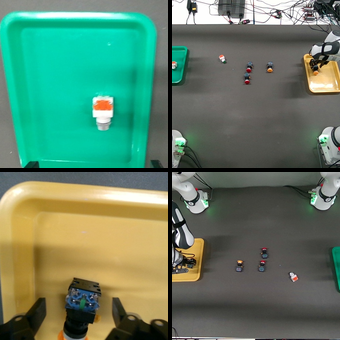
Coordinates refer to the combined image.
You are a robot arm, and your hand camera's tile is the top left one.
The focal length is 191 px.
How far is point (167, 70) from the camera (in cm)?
35.7
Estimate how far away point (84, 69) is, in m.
0.361
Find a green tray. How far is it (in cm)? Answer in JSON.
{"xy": [71, 55], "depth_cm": 35.4}
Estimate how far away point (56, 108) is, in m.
0.390
